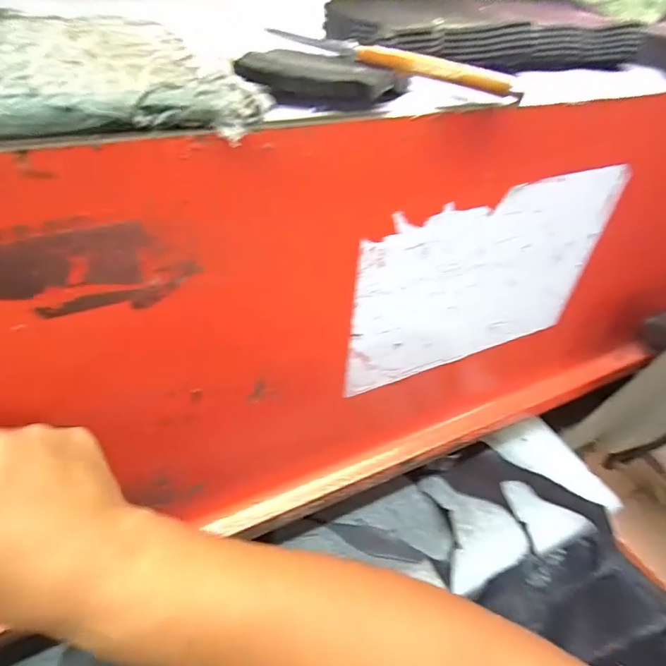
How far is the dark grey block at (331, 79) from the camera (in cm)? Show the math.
Endpoints: (233, 68), (407, 88)
Physical size ≈ 9.6 cm
Size in pixels = √((407 − 233)² + (88 − 68)²) = 175 px
Focal length ≈ 470 px
Distance = focal length × physical size ÷ size in pixels = 470 × 9.6 ÷ 175 = 25.8 cm
